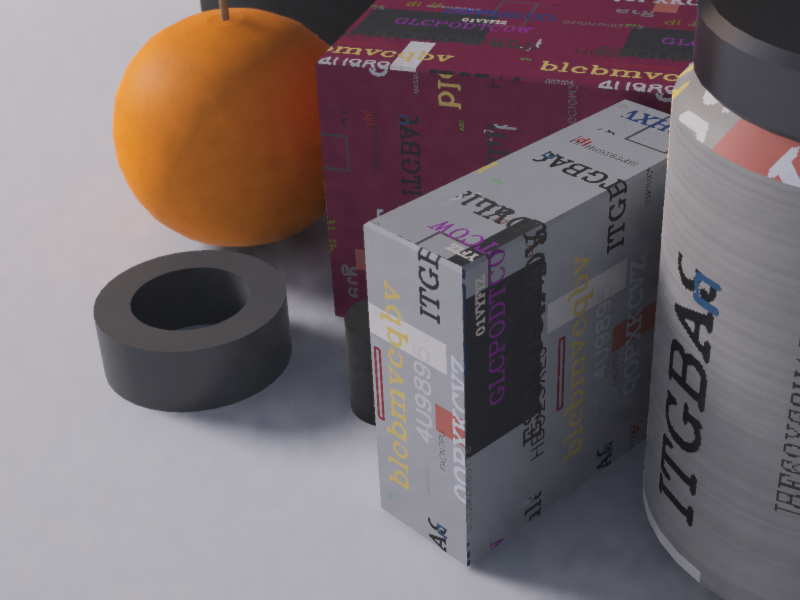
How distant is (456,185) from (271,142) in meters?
0.109

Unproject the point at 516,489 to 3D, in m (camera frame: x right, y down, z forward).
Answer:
(0.026, 0.042, 0.288)

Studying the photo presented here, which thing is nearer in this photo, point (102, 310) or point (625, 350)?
point (625, 350)

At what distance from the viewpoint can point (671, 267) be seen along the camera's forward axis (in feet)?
0.827

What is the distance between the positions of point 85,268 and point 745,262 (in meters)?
0.236

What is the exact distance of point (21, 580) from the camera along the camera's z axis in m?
0.289

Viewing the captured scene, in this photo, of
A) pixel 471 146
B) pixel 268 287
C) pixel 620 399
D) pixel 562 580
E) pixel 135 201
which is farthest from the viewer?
pixel 135 201

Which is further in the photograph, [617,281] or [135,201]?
[135,201]

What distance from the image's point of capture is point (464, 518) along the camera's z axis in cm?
27.8

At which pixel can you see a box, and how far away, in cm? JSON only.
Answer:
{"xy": [517, 328], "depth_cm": 26.5}

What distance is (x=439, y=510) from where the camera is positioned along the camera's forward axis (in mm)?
285

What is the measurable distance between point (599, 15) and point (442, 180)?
0.209 ft

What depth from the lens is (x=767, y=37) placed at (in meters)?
0.217

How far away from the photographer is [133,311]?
0.353m

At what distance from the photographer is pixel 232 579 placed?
0.939 ft

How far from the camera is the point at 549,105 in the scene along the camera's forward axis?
1.046 feet

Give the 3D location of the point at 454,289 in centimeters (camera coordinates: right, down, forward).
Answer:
(1.0, -0.2, 24.9)

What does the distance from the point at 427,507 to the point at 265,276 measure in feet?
0.321
